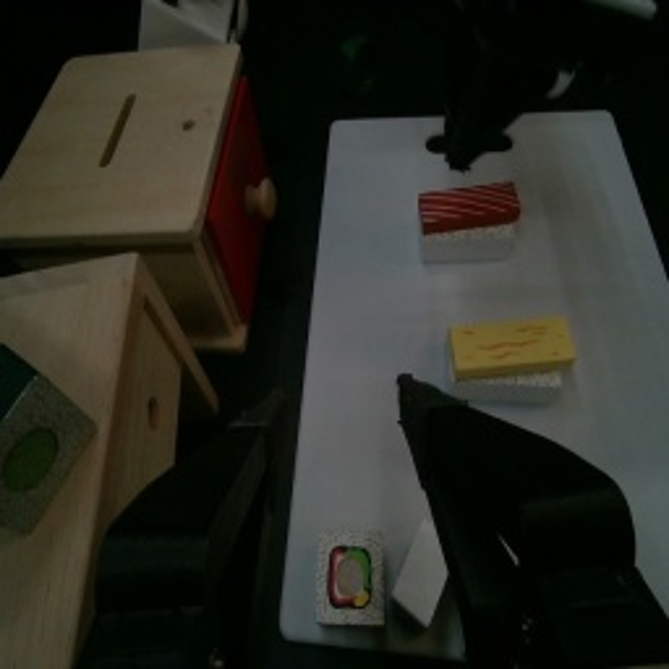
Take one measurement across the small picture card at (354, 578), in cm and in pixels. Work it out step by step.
True size: about 3.6 cm
Edges: (317, 578), (382, 578)
Size in pixels = 382 - 317 = 65 px
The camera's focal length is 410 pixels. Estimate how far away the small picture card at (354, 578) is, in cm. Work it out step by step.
Distance = focal length * true size / size in pixels = 410 * 3.6 / 65 = 22.7 cm
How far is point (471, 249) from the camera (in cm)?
30.5
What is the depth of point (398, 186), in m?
0.354
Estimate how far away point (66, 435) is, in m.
0.148
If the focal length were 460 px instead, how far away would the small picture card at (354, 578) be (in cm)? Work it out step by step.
Distance = focal length * true size / size in pixels = 460 * 3.6 / 65 = 25.5 cm
